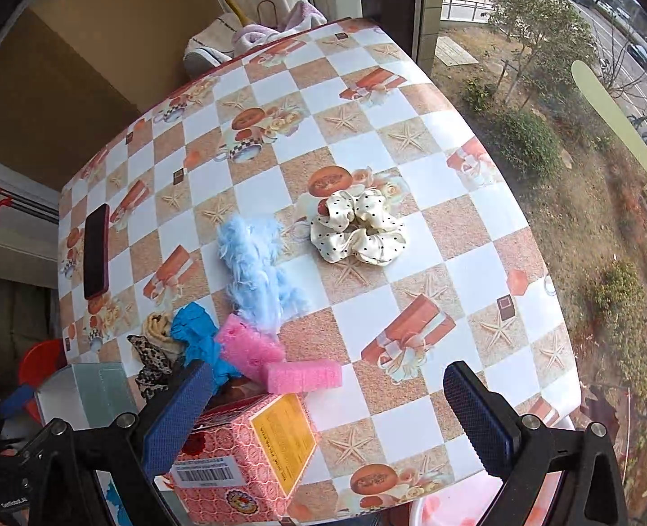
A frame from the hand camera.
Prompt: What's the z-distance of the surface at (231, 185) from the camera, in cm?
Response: 34.2 centimeters.

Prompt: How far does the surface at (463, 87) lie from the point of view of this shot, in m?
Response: 1.083 meters.

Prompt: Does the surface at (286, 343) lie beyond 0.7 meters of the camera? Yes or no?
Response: No.

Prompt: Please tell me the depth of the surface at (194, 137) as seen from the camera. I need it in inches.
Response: 14.8 inches.

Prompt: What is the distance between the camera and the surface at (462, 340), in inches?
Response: 10.2 inches.

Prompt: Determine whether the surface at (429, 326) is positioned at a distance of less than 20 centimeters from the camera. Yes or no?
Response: No.

